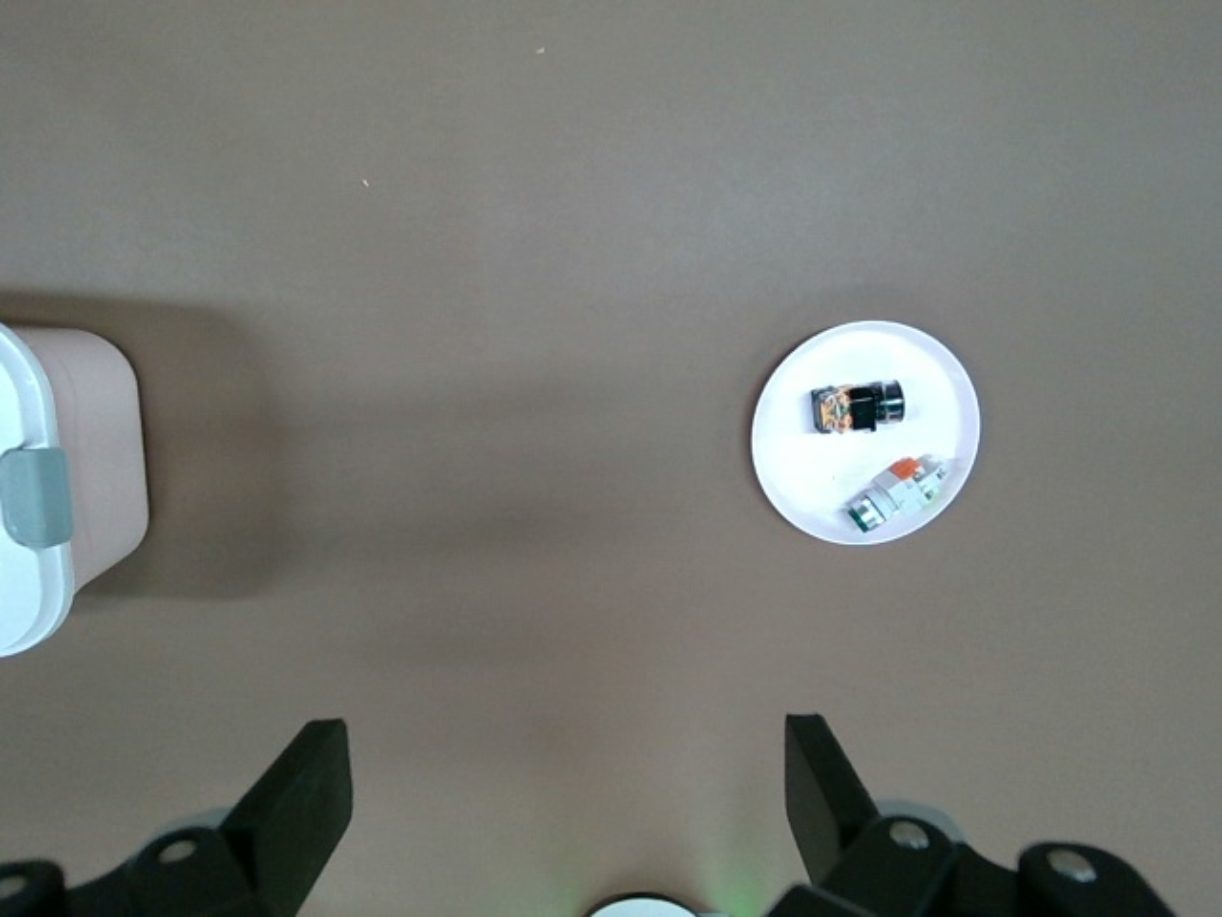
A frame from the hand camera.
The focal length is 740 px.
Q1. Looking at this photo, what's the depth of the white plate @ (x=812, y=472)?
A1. 61.7 cm

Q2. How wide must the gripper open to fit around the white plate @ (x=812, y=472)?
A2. 18.4 cm

